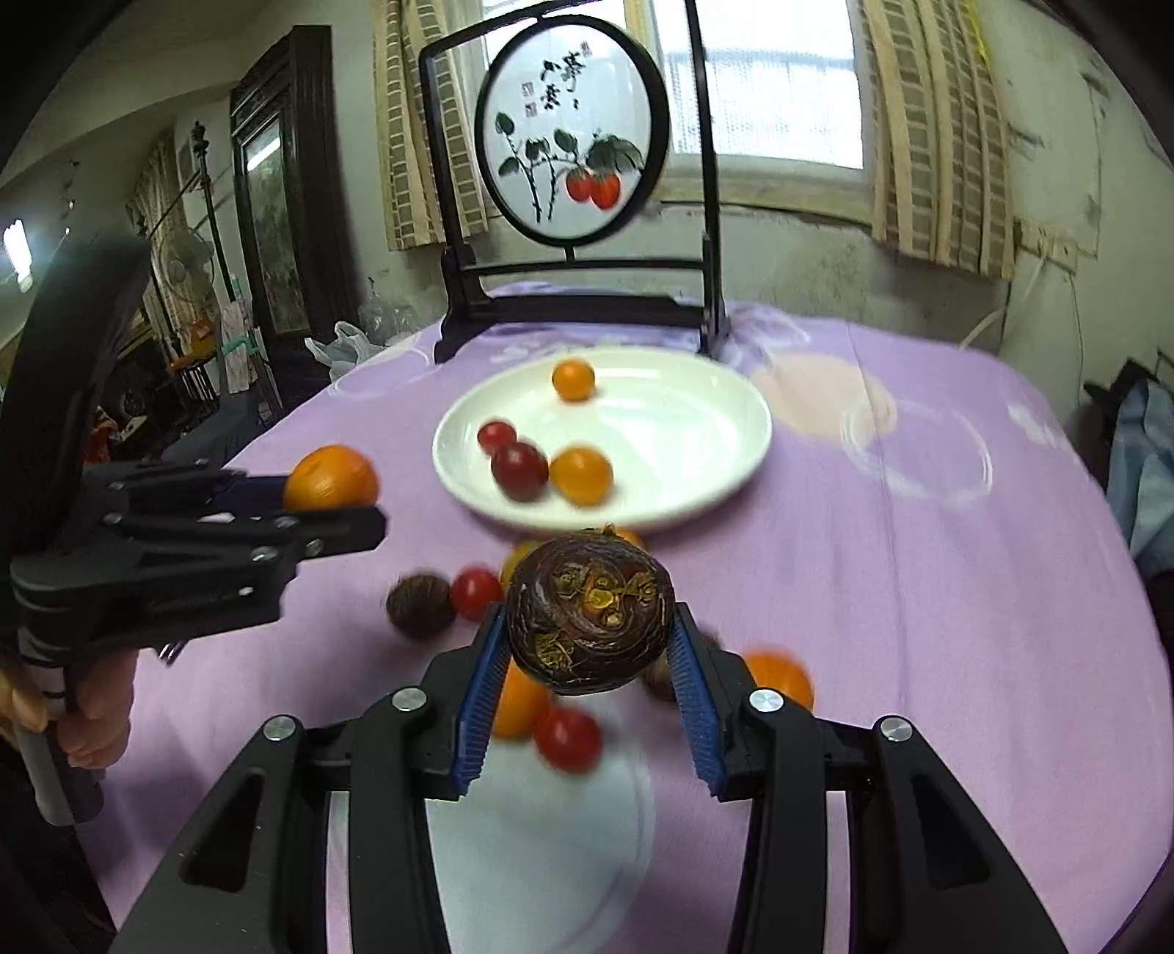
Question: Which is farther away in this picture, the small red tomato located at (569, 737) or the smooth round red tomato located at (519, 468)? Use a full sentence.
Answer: Seen from the camera, of the small red tomato located at (569, 737) and the smooth round red tomato located at (519, 468) the further one is the smooth round red tomato.

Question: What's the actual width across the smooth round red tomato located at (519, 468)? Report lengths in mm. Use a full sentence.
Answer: The span of the smooth round red tomato located at (519, 468) from edge to edge is 34 millimeters.

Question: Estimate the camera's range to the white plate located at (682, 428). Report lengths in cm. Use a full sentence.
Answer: The white plate located at (682, 428) lies at roughly 35.7 centimeters from the camera.

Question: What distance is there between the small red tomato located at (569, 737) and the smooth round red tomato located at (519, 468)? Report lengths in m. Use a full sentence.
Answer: The distance from the small red tomato located at (569, 737) to the smooth round red tomato located at (519, 468) is 0.170 meters.

